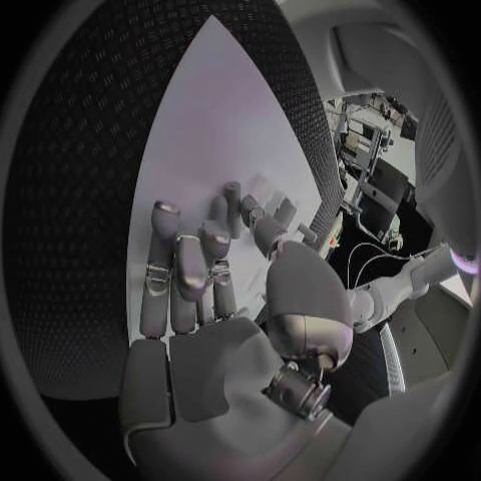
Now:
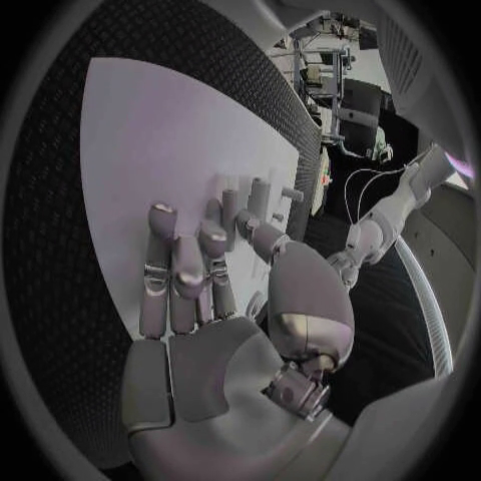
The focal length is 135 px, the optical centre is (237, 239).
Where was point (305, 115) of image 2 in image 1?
[335, 171]
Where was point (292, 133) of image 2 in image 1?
[320, 179]
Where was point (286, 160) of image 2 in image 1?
[308, 200]
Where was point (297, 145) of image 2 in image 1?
[321, 193]
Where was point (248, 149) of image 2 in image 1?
[284, 168]
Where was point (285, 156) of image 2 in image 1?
[308, 196]
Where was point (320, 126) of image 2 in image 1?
[344, 189]
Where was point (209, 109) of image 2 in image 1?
[269, 115]
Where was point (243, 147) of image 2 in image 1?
[281, 163]
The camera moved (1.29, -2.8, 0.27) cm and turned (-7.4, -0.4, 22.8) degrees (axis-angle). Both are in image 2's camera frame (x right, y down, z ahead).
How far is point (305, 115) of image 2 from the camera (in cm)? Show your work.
Same point in image 1: (335, 171)
Lens distortion: too large to triangulate
Estimated depth ~ 28.6 cm
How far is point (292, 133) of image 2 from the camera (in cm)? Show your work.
Same point in image 1: (320, 179)
Lens distortion: too large to triangulate
Estimated depth ~ 24.4 cm
